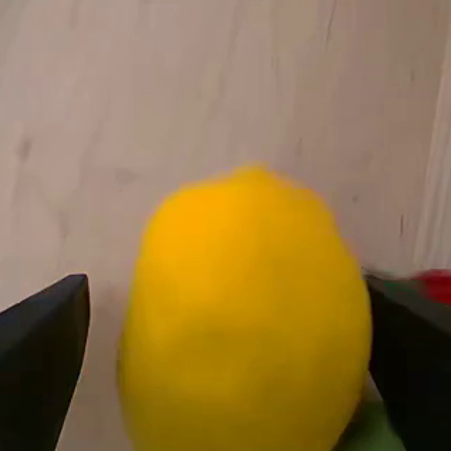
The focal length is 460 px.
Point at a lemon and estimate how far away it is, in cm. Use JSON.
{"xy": [246, 332], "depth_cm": 7.6}
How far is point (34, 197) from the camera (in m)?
0.13
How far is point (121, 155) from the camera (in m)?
0.13
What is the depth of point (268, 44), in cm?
13.8
